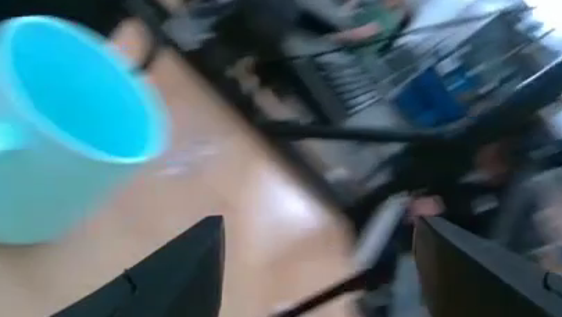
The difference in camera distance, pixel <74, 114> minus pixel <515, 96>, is -42.4 cm.
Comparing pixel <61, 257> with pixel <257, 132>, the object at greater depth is pixel <257, 132>.
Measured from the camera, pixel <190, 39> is 67.4 cm away.
